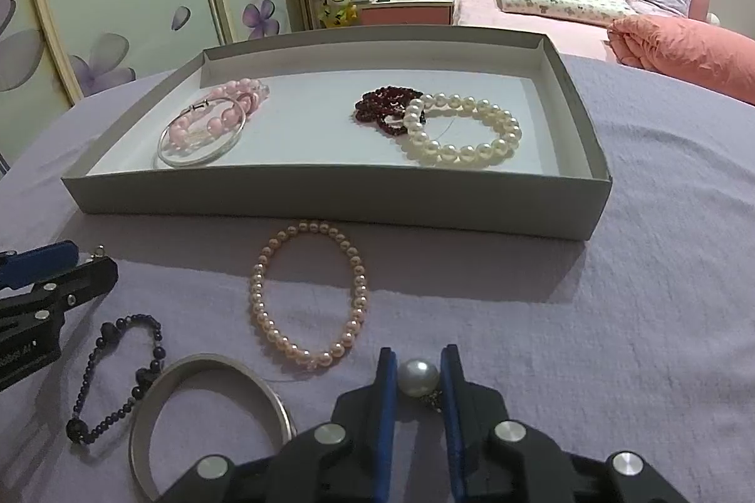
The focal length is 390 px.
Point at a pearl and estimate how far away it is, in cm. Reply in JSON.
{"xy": [418, 377], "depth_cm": 11.7}
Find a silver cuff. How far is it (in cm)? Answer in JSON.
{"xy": [146, 411], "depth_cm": 11.0}
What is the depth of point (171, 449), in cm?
10.6
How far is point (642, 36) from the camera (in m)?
0.87
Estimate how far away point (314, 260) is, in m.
0.16
